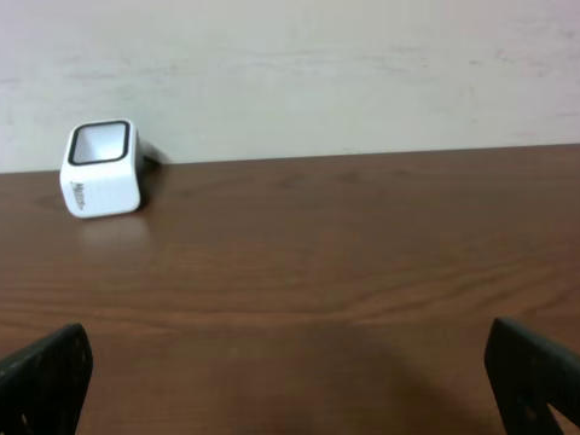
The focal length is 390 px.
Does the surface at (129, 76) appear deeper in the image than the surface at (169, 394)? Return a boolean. true
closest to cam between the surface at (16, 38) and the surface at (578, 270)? the surface at (578, 270)
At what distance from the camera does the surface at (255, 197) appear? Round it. 0.50 m
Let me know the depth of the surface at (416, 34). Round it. 0.52 m
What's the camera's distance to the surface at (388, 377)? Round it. 0.27 m
